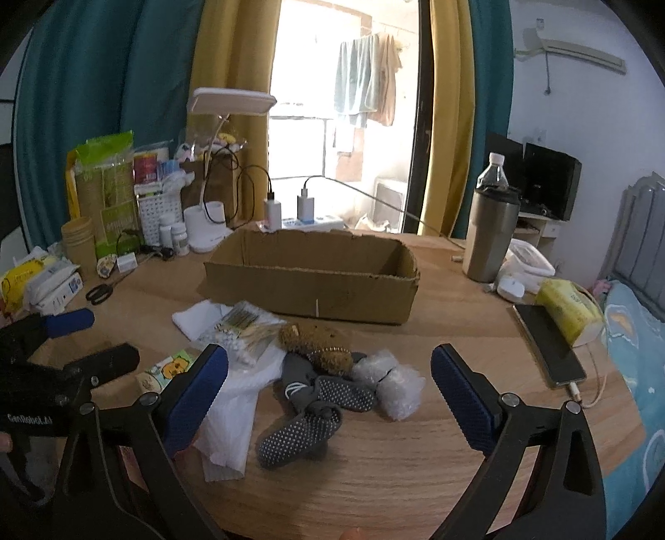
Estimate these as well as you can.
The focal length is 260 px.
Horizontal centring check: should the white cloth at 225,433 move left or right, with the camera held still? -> right
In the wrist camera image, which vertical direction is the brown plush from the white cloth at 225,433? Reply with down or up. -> up
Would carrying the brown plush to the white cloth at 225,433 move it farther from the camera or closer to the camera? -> closer
